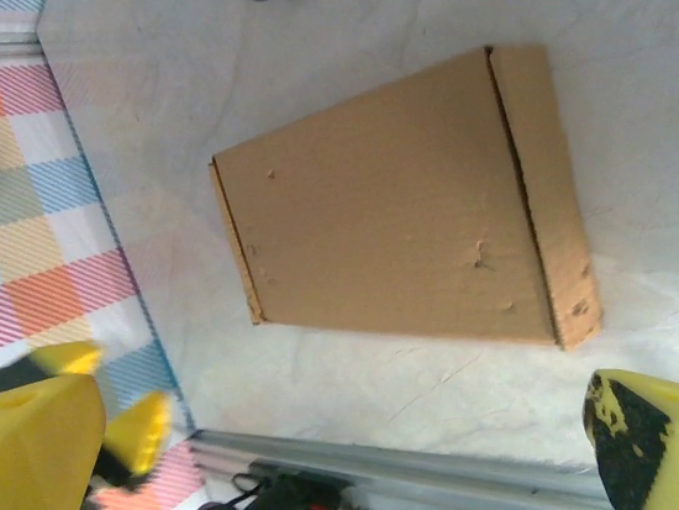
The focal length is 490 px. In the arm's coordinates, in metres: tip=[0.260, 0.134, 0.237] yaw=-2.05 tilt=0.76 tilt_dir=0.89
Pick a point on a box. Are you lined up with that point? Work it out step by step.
Box: pixel (401, 214)
Going straight down, the gripper lands at: (638, 179)
Offset right in the image ≈ -0.112 m
Offset up in the image ≈ -0.030 m
Image right, in the arm's axes = (cos(yaw), sin(yaw)) = (cos(-2.05), sin(-2.05)) = (-0.461, -0.887)
Image up, in the arm's axes = (-sin(yaw), cos(yaw)) = (0.887, -0.461)
Move = offset right · image right + offset up · image up = -0.112 · (-0.461, -0.887) + (-0.030) · (0.887, -0.461) = (0.025, 0.113) m
New position = tip + move = (0.260, 0.134) + (0.025, 0.113) = (0.285, 0.247) m
Distance to move = √(0.025² + 0.113²) = 0.116 m
Lined up (within 0.02 m)? 0.116 ≥ 0.02, so no
